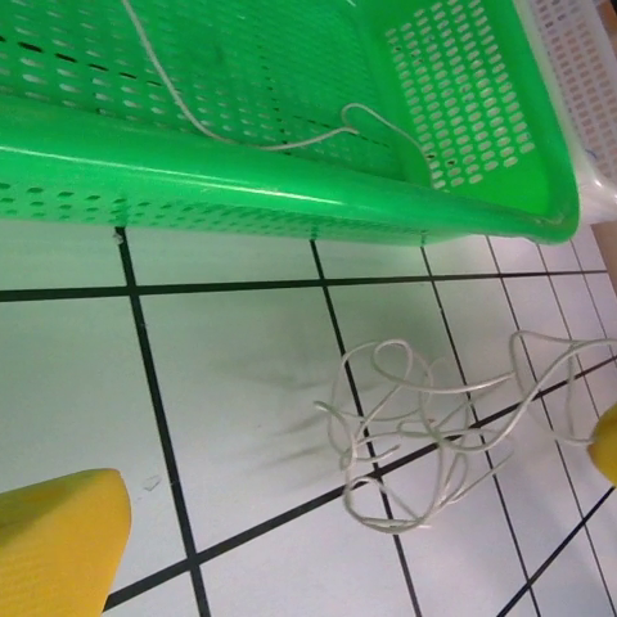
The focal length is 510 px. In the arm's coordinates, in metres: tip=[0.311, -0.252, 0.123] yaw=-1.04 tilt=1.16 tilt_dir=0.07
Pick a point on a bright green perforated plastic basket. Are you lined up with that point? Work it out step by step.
Bright green perforated plastic basket: at (219, 180)
Where the gripper would land if it went straight down: (125, 535)
Offset right in the image ≈ -0.036 m, ignoring height (the point only appears right of the landing spot because of the viewpoint)
Offset up in the image ≈ 0.064 m
Image right, in the arm's axes = (cos(yaw), sin(yaw)) = (cos(-1.04), sin(-1.04)) = (0.506, -0.862)
Image up, in the arm's axes = (-sin(yaw), cos(yaw)) = (0.862, 0.506)
Move = offset right * image right + offset up * image up = -0.036 * (0.506, -0.862) + 0.064 * (0.862, 0.506) = (0.037, 0.063) m
Target = tip + move = (0.311, -0.252) + (0.037, 0.063) = (0.348, -0.189) m
Length of the move = sqrt(0.037^2 + 0.063^2) = 0.073 m
Lined up (within 0.02 m)? 0.073 >= 0.02, so no
